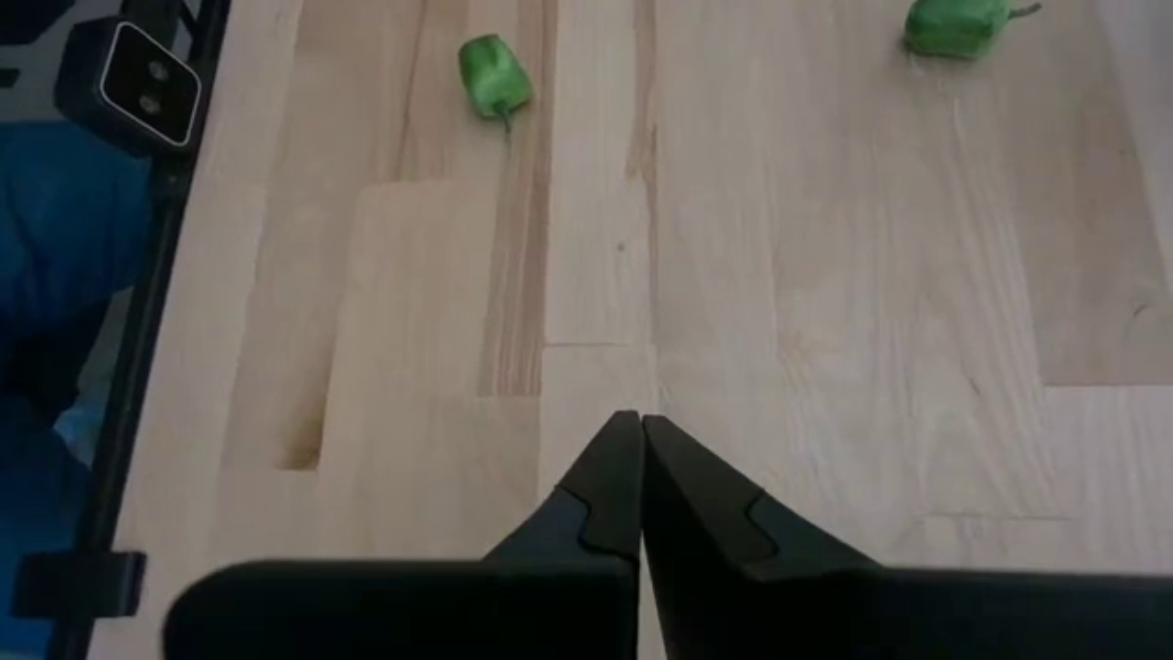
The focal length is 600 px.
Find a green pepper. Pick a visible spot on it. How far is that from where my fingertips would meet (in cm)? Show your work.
Where the fingertips would meet: pixel (647, 436), depth ≈ 10.9 cm
Green pepper: pixel (499, 88), depth ≈ 26.2 cm
Ahead = object depth − fingertip depth = 26.2 − 10.9 = 15.3 cm
Right of the fingertips ≈ -5.0 cm
Down from the fingertips ≈ -12.7 cm
Straight-line distance = √(ahead² + right² + down²) = √(15.3² + (-5.0)² + (-12.7)²) = 20.5 cm
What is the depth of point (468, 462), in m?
0.24
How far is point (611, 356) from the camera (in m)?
0.24
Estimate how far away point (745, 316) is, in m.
0.24
